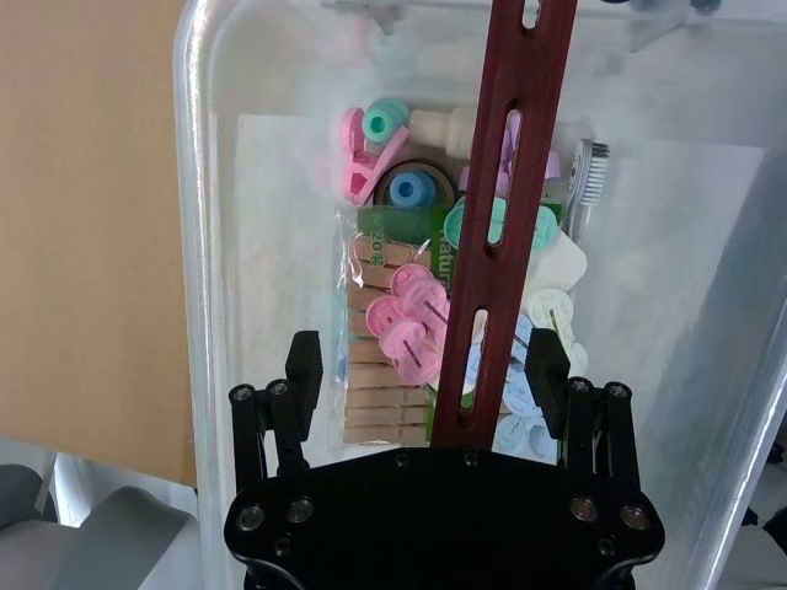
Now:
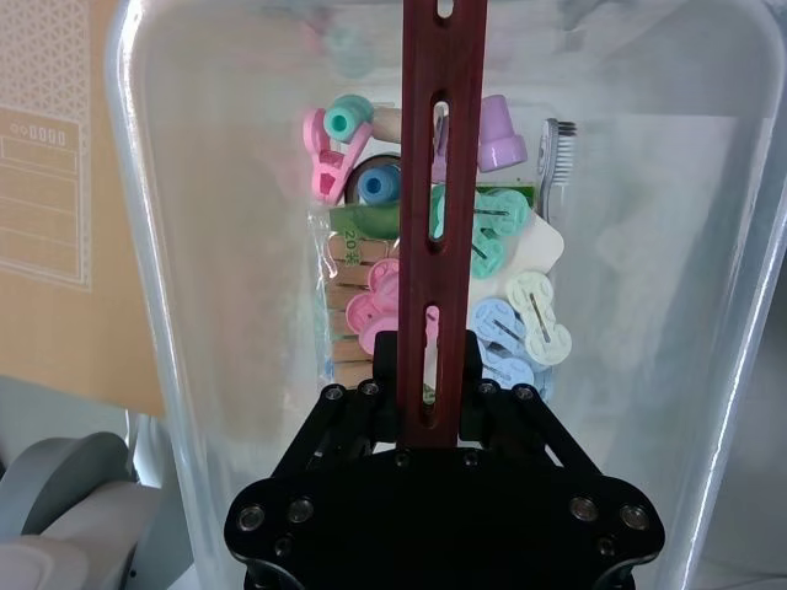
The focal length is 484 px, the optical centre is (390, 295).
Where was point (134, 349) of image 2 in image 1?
[30, 372]
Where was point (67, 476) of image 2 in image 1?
out of view
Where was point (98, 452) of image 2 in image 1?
out of view
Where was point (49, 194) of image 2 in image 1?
out of view
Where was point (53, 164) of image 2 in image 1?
out of view
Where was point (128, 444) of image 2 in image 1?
[44, 474]
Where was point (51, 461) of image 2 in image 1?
out of view
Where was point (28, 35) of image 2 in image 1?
out of view
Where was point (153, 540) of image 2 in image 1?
out of view
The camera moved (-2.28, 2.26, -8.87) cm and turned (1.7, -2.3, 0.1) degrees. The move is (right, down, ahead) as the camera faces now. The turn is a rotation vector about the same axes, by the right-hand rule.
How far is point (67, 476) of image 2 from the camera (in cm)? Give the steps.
Same point in image 1: out of view, so can't triangulate
Depth ≈ 54.8 cm
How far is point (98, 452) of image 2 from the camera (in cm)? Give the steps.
Same point in image 1: out of view, so can't triangulate
Depth ≈ 59.8 cm
